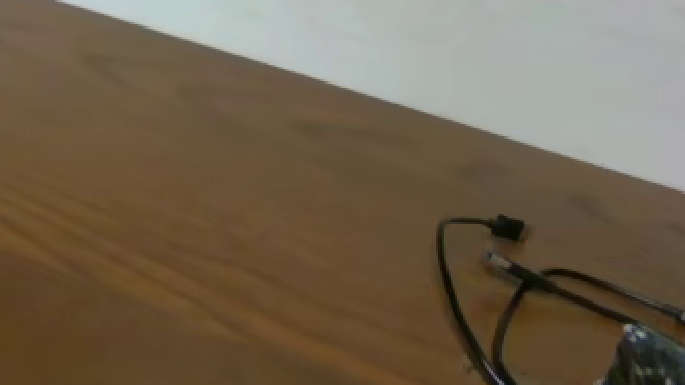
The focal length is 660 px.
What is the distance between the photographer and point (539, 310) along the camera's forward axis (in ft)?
1.335

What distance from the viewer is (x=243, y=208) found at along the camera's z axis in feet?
1.369

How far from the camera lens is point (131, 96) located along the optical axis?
1.657 ft

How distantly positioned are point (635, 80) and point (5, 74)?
1.615ft

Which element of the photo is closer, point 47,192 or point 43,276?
point 43,276

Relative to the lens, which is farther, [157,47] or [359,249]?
[157,47]

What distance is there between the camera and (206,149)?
46.5cm

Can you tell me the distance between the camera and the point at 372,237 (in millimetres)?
426

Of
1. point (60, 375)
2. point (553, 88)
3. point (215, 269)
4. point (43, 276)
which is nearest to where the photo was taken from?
point (60, 375)

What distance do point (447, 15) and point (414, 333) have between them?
0.948 feet

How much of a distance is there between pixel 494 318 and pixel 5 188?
29.6 cm

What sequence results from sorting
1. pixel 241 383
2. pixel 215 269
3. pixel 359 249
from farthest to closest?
pixel 359 249 → pixel 215 269 → pixel 241 383

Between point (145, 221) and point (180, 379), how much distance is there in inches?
4.64

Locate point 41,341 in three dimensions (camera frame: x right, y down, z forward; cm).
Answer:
(-13.9, 6.9, 29.3)

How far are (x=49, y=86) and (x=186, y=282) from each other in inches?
9.35

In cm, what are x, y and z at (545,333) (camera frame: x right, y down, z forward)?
(11.3, 7.9, 39.2)

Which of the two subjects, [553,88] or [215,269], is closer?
[215,269]

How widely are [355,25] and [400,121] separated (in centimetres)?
9.0

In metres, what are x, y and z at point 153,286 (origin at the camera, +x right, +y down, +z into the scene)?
(-0.100, 0.050, 0.342)

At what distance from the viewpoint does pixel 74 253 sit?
0.345 metres

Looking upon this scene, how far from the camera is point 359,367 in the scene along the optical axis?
0.333m

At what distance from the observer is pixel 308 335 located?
34.2 cm

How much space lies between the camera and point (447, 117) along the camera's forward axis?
58.9 centimetres
